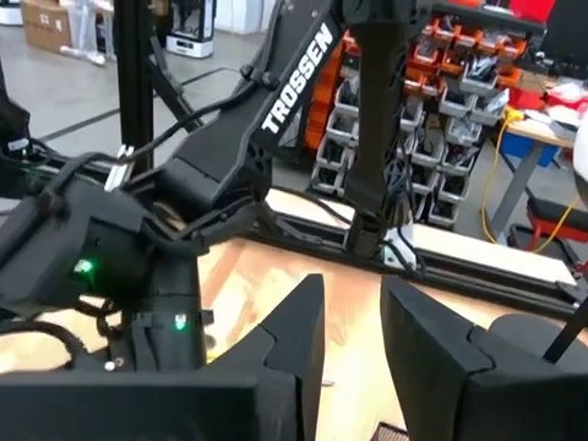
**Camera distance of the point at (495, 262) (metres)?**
0.65

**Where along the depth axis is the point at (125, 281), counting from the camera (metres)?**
0.25

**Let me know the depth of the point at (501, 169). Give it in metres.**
3.21

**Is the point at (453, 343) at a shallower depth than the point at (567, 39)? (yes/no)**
Yes.

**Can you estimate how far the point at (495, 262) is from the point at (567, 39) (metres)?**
3.74

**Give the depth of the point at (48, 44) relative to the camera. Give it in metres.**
4.10

